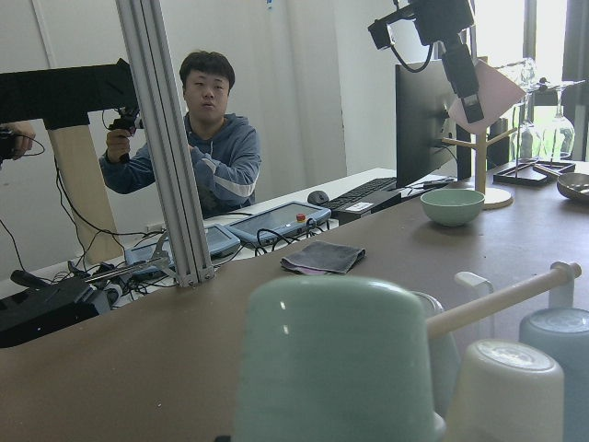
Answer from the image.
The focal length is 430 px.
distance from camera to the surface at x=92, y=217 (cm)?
123.8
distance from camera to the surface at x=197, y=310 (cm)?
70.4
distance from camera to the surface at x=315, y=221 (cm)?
131.2
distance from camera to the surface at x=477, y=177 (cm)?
105.0
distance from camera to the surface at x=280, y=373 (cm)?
15.8
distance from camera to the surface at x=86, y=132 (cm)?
119.4
